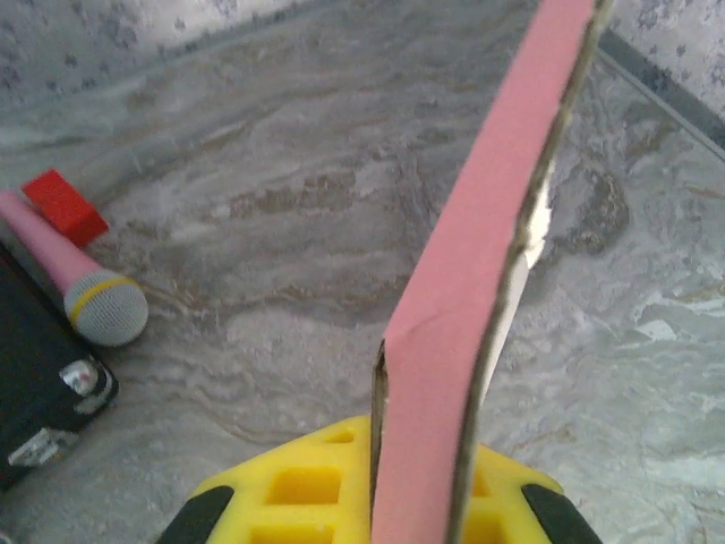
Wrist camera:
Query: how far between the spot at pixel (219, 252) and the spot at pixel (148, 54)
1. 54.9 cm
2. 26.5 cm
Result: 2. 26.5 cm
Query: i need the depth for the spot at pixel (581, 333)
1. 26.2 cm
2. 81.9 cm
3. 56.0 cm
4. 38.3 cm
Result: 4. 38.3 cm
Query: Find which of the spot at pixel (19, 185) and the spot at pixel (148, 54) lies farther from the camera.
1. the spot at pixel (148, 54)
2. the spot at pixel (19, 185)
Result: 1. the spot at pixel (148, 54)
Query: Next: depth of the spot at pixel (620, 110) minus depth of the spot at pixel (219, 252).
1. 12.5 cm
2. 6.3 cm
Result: 1. 12.5 cm
